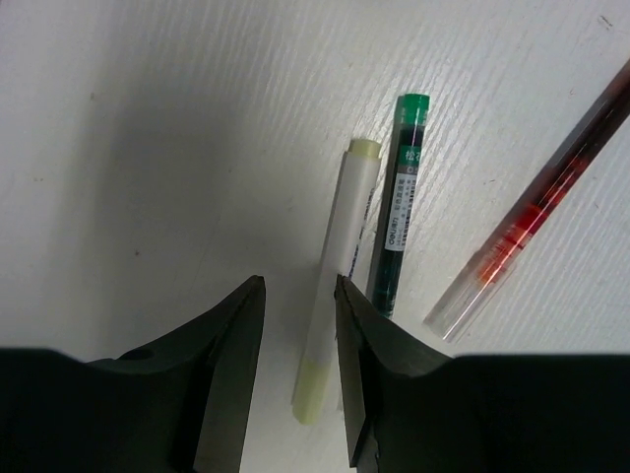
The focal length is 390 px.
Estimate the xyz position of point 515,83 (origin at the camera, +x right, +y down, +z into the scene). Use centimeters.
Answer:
(7.6, -6.0, 14.5)

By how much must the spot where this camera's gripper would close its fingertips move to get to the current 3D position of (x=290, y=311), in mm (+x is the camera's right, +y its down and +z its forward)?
(-4, 13, 15)

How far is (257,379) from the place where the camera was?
0.566ft

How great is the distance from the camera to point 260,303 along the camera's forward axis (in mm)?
140

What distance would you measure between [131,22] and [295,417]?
174mm

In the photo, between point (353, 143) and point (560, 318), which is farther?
point (560, 318)

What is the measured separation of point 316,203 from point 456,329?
8.4 centimetres

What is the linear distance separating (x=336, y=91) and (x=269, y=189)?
45 mm

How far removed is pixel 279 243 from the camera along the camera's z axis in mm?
157

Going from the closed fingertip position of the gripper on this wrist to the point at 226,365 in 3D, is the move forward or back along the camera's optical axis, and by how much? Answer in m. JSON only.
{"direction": "back", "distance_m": 0.060}

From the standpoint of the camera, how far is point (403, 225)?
0.489ft

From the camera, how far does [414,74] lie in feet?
0.47

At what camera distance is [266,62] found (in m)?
0.14

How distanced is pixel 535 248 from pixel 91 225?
183 millimetres

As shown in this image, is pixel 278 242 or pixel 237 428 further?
pixel 278 242

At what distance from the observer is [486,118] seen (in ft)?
0.48

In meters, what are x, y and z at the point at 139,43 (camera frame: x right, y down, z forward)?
(-0.063, -0.070, 0.136)

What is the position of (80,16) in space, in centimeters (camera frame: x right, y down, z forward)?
(-8.2, -7.9, 13.3)

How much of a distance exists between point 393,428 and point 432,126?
12.1 centimetres

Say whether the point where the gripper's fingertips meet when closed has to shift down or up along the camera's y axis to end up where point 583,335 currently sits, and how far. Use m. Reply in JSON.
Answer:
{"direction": "down", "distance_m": 0.026}

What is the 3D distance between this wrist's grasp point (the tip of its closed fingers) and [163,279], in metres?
0.06

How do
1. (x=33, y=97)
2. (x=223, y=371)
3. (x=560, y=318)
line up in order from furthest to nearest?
(x=560, y=318) → (x=33, y=97) → (x=223, y=371)

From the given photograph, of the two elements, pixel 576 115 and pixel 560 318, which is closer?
pixel 576 115

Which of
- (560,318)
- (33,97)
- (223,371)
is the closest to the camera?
(223,371)

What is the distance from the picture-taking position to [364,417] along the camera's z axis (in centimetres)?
6.9

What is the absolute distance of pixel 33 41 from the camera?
13.4cm
